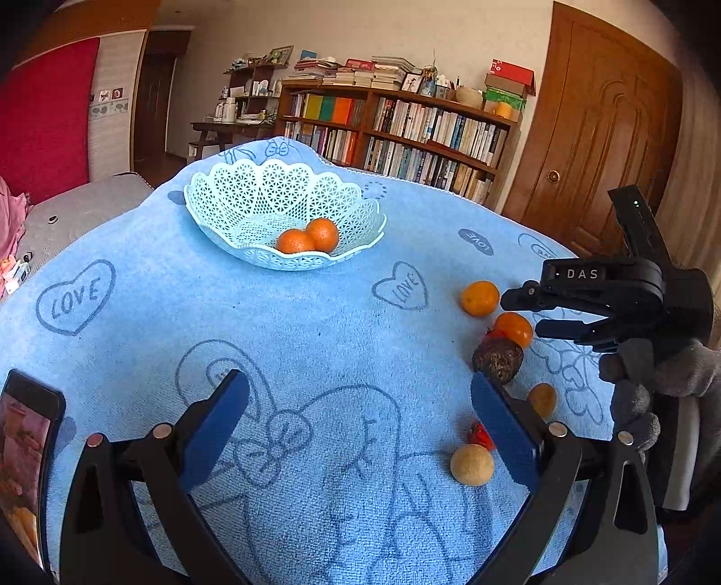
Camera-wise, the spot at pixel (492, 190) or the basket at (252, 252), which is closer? The basket at (252, 252).
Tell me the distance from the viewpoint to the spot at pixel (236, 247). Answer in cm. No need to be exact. Somewhere near 20 cm.
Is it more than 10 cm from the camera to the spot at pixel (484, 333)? Yes
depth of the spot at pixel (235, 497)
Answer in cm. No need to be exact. 10 cm.
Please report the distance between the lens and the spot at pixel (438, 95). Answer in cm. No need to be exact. 113 cm or so.
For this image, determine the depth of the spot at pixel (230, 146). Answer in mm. Maybe 2604 mm.
